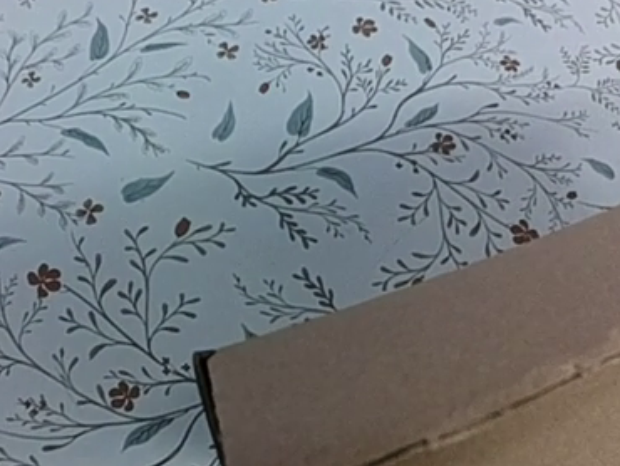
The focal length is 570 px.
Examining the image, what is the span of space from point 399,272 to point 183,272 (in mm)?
118

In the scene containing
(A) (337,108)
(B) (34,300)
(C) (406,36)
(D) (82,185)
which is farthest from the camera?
(C) (406,36)

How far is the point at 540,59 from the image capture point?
1.228 feet

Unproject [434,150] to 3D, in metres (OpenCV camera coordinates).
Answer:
(0.076, -0.050, 0.341)

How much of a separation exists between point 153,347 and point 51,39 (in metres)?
0.214

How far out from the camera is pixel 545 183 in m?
0.343

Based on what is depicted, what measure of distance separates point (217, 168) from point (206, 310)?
3.22 inches

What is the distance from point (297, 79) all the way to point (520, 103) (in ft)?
0.493

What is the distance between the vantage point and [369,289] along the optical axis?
30.9cm

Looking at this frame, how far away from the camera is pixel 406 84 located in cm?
35.3

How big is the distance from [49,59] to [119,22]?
2.08 inches

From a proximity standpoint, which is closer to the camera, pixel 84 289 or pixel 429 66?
pixel 84 289

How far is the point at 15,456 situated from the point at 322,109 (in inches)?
10.42

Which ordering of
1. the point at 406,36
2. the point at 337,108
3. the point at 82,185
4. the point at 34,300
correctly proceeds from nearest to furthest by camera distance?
the point at 34,300 → the point at 82,185 → the point at 337,108 → the point at 406,36

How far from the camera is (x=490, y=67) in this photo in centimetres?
36.6

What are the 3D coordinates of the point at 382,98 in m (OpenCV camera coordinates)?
(0.046, -0.083, 0.348)

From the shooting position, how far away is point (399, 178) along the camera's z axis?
1.087 ft

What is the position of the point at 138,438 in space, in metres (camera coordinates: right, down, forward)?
(-0.086, 0.106, 0.270)

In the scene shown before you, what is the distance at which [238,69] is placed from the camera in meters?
0.342

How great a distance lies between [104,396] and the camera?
27.4 cm

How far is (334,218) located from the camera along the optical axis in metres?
0.319

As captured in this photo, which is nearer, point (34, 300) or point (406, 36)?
point (34, 300)

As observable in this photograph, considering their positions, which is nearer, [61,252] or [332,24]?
[61,252]
